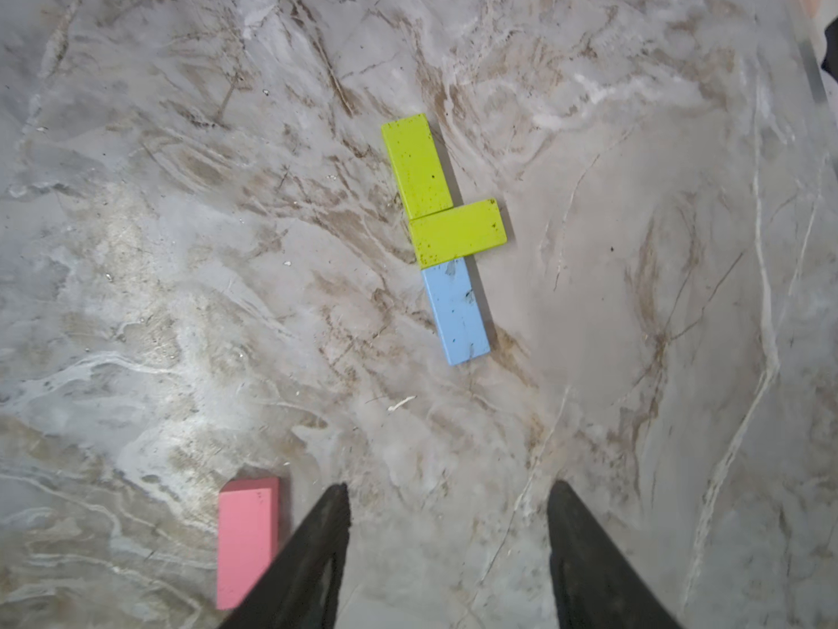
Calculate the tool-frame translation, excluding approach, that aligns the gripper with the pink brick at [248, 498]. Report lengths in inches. left 4.6 in and down 4.4 in
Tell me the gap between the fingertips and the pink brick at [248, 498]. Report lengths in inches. 7.1 in
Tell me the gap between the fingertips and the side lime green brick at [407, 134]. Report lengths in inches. 8.2 in
